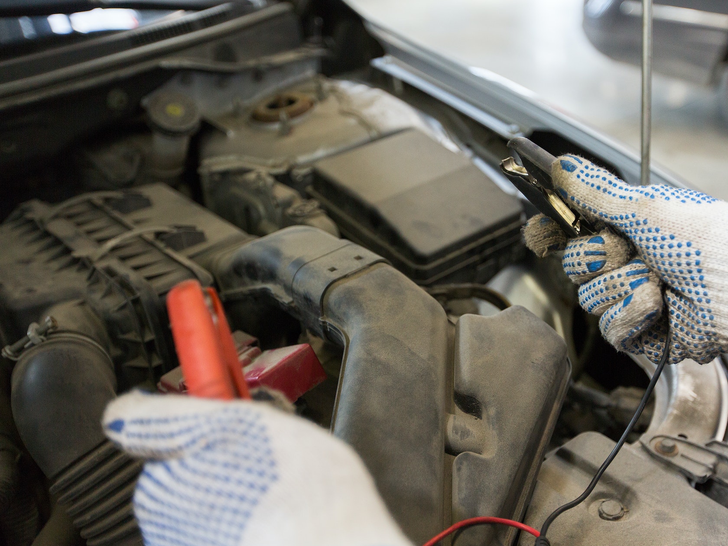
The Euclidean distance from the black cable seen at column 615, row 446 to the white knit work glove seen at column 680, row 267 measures 5.3 inches.
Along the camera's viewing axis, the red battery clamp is 15.9 inches out.
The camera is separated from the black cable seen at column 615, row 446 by 22.8 inches.
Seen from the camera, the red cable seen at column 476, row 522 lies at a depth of 20.7 inches.
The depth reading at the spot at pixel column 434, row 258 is 31.5 inches.
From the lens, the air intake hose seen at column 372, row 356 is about 22.1 inches away.
